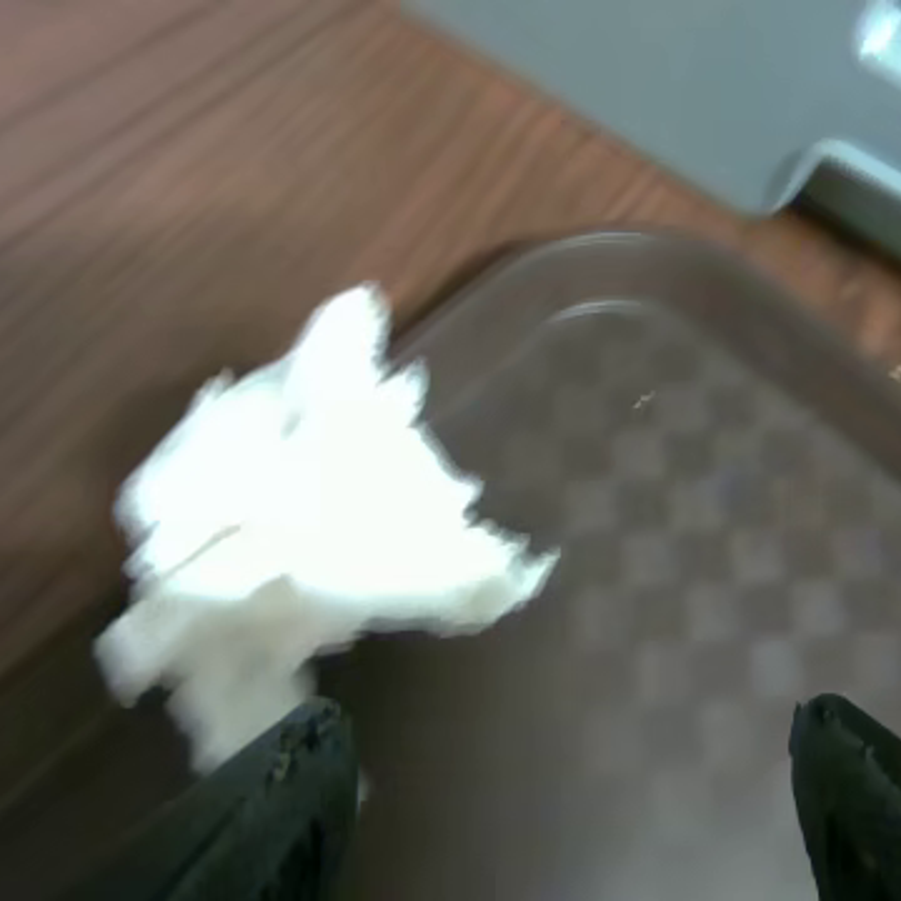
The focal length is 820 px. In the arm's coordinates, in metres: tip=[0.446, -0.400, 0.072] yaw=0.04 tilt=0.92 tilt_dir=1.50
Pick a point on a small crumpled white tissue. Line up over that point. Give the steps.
Small crumpled white tissue: pixel (301, 564)
Going straight down, the gripper lands at: (503, 785)
Error right in the picture ≈ -0.040 m
Error up in the picture ≈ 0.033 m
Picture right, in the arm's axes = (cos(yaw), sin(yaw)) = (cos(0.04), sin(0.04)) = (0.999, 0.040)
Picture up, in the arm's axes = (-sin(yaw), cos(yaw)) = (-0.040, 0.999)
Move = error right × picture right + error up × picture up = -0.040 × (0.999, 0.040) + 0.033 × (-0.040, 0.999) = (-0.041, 0.031) m
Target = tip + move = (0.446, -0.400) + (-0.041, 0.031) = (0.405, -0.369) m
Length of the move = √((-0.041)² + 0.031²) = 0.051 m
Lined up before moving (within 0.02 m)? 0.051 ≥ 0.02, so no
